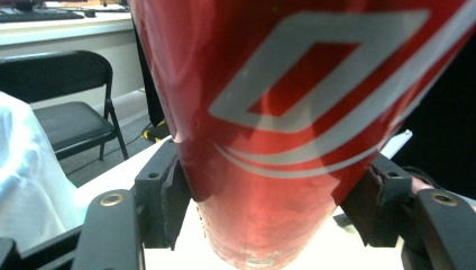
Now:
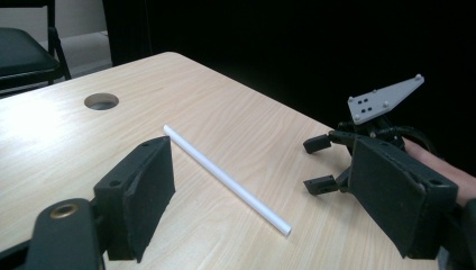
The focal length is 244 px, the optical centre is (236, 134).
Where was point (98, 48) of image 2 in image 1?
[134, 103]
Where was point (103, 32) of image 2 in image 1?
[140, 89]
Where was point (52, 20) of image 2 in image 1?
[108, 94]
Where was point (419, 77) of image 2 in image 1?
[407, 132]
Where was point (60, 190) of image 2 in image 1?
hidden
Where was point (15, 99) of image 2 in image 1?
[113, 172]
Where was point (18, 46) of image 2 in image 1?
[83, 116]
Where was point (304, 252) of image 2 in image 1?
out of view
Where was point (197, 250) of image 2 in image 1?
out of view
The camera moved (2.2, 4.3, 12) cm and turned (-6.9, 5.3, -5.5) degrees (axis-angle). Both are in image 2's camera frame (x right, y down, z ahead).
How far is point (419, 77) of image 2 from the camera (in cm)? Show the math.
In image 1: (407, 132)
Lens distortion: small
Without the rotation = (407, 132) rotated by (6.9, -5.3, 5.5) degrees = (377, 118)
Parallax in x = 377 − 419 = -42 px
Pixels from centre = 377 − 236 = 141 px
Depth = (focal length × move right − pixels from centre × move ahead) ÷ parallax = (244 × 2.2 − 141 × 12) ÷ (-42) = (536.8 − 1692) ÷ (-42) = -1155.2 ÷ (-42) = 27.5 cm
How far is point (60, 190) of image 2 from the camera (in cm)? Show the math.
In image 1: hidden, so can't triangulate
Estimated depth ≈ 25.8 cm
